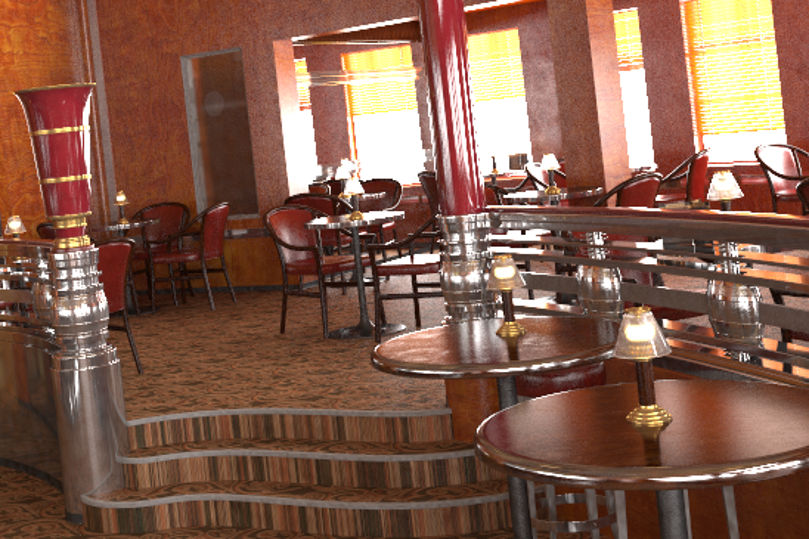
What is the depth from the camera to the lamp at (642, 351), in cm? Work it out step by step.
Edge pixels: (642, 306), (641, 429)
Physical span across the view ≈ 27.8 cm
Apparent span = √((642 − 641)² + (429 − 306)²) = 123 px
Focal length ≈ 1310 px
Depth = focal length × physical span ÷ apparent span = 1310 × 27.8 ÷ 123 = 296.1 cm
